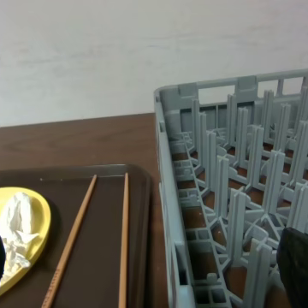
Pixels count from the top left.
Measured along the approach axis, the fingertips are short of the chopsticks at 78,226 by 195 millimeters.
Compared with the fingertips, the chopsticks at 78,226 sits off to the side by 70 millimeters to the left.
